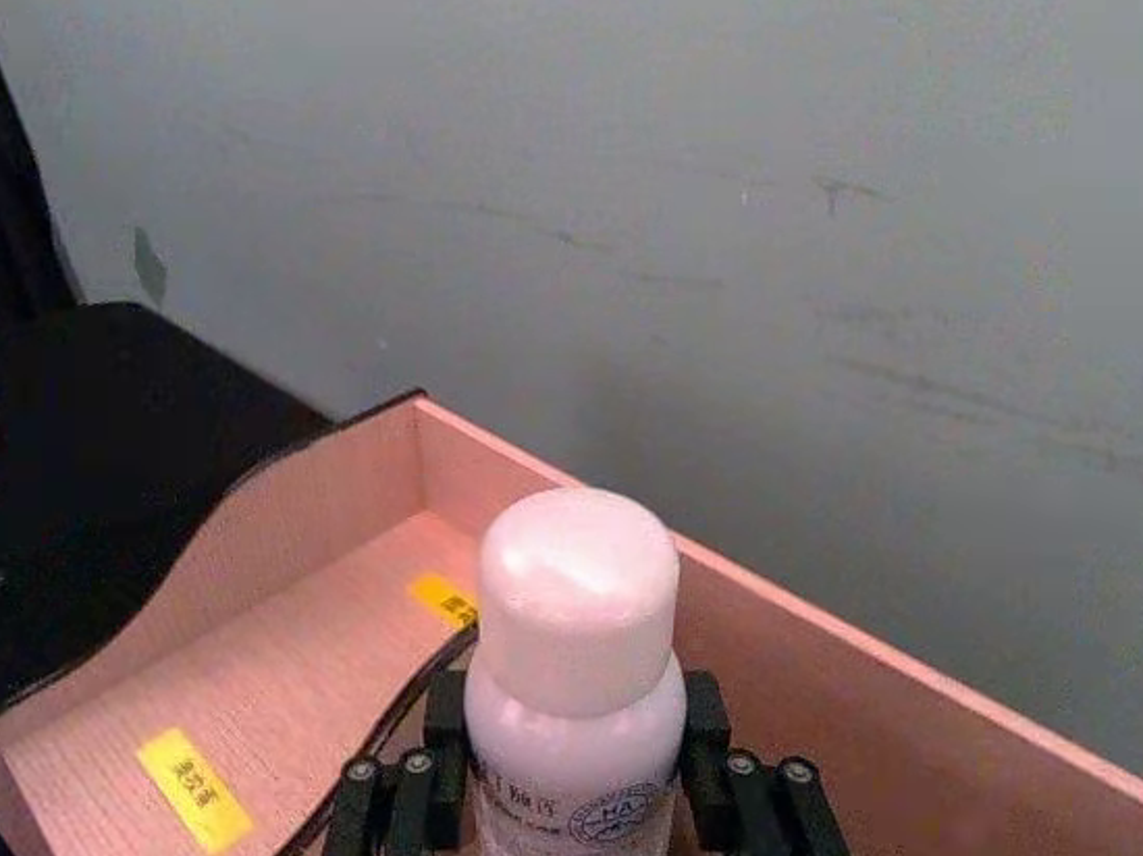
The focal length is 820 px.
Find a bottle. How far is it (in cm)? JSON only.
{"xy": [574, 678], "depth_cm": 12.8}
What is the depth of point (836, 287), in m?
0.281
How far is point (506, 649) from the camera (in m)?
0.132
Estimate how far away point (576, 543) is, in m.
0.130
